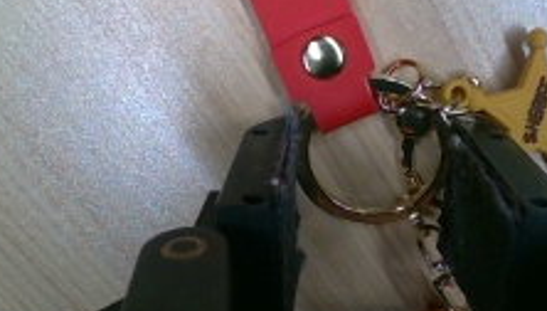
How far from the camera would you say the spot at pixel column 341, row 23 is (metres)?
~0.095 metres
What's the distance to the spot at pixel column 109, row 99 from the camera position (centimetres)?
~10.4 centimetres
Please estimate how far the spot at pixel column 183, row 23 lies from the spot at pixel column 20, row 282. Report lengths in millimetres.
~64 millimetres
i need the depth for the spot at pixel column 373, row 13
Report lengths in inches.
~3.9 inches
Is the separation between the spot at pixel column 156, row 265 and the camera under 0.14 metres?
yep
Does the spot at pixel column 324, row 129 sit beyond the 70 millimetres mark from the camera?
yep
